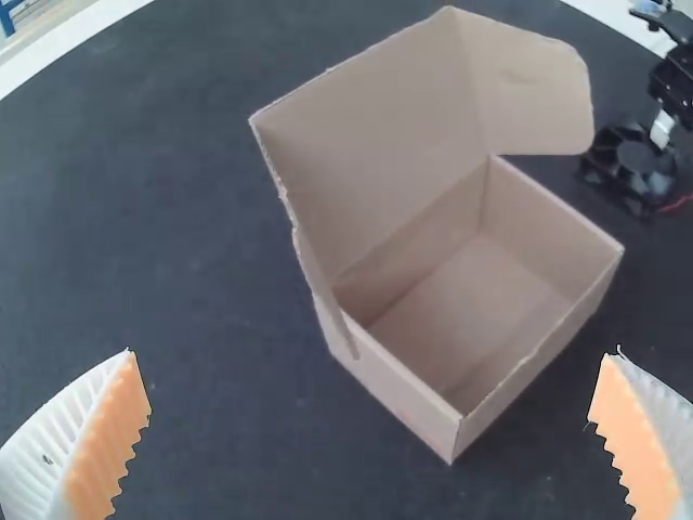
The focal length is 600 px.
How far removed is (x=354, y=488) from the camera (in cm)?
39.0

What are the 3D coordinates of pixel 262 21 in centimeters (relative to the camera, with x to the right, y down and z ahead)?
(-15.0, -33.8, 73.5)

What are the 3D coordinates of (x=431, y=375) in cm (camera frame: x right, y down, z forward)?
(4.3, 7.7, 43.3)

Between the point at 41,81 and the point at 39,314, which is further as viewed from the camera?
the point at 41,81

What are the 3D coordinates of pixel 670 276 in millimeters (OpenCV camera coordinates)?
(264, 5, 471)

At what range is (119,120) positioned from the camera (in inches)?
25.03

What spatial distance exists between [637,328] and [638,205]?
0.420 ft

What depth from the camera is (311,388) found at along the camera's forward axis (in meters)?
0.435

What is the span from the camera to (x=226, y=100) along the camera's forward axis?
636mm

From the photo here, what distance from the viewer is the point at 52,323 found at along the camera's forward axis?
47.8 cm

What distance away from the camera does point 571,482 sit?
14.94 inches

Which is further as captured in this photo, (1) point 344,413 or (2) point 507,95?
(1) point 344,413

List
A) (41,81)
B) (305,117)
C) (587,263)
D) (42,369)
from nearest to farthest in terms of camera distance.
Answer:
(305,117), (587,263), (42,369), (41,81)

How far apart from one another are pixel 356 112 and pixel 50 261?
374mm

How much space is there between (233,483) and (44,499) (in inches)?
13.25

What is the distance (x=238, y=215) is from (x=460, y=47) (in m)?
0.265

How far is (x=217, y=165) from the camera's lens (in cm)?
57.5

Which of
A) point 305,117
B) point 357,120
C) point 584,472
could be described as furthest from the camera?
point 584,472

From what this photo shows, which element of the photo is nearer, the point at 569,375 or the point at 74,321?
the point at 569,375

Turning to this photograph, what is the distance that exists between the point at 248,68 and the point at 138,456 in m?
0.468

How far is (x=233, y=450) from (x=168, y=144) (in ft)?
1.147

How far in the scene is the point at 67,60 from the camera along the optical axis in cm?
74.5

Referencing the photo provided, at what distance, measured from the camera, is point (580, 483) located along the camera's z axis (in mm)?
378
